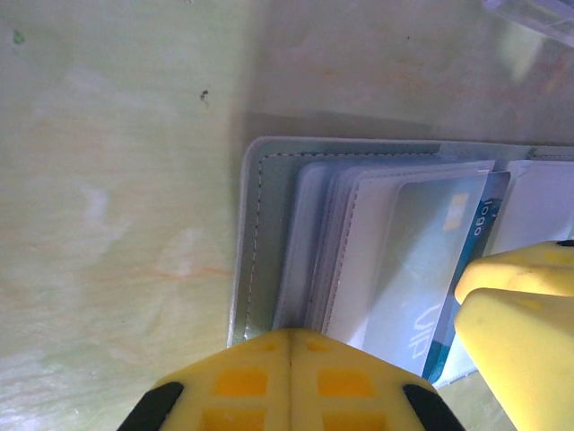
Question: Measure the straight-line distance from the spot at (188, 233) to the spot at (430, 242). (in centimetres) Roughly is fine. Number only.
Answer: 6

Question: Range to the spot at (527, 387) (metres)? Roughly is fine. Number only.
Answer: 0.08

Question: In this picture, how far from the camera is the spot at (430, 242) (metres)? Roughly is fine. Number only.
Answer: 0.10

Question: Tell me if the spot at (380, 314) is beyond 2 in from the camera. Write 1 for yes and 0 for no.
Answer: 1

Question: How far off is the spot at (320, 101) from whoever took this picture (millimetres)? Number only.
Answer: 79

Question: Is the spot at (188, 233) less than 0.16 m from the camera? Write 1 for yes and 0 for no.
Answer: 1

